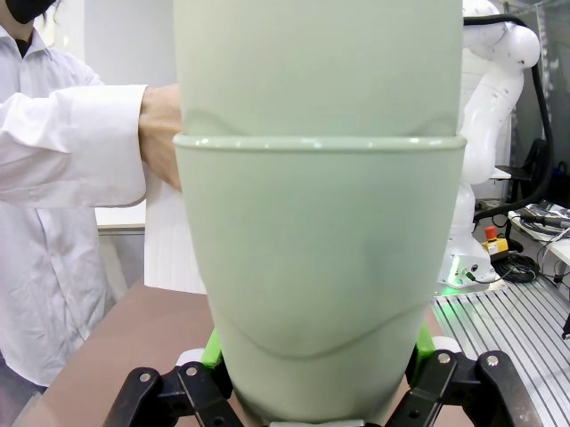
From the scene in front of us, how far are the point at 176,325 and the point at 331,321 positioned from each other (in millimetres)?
511

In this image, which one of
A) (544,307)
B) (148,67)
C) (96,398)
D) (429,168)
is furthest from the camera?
(148,67)

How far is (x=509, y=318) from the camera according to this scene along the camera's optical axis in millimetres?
629

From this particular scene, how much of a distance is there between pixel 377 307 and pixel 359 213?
26 mm

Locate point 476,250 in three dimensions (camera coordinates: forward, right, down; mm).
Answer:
(786, 525, 86)

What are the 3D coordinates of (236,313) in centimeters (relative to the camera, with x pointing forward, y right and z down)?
(8.2, -1.3, 2.5)

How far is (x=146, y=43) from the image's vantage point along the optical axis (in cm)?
205.7

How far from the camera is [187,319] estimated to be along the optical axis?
532 mm

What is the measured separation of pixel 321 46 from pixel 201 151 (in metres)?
0.03

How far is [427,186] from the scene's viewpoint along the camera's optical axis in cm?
6.4

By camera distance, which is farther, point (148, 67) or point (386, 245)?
point (148, 67)

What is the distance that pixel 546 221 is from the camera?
2.785ft

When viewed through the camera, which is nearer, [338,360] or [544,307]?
[338,360]

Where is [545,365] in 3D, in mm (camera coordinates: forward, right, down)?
(457, 534, 301)

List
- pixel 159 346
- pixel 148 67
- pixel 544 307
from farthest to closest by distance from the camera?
pixel 148 67 → pixel 544 307 → pixel 159 346

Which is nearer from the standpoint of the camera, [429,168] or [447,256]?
[429,168]

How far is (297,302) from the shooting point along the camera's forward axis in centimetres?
7.3

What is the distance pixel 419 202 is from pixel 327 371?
2.03 inches

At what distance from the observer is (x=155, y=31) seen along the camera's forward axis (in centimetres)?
213.6

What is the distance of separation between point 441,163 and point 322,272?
0.114ft

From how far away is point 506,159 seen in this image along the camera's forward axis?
129.78 inches

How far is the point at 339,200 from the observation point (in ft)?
0.20

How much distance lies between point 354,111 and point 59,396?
52.7 cm
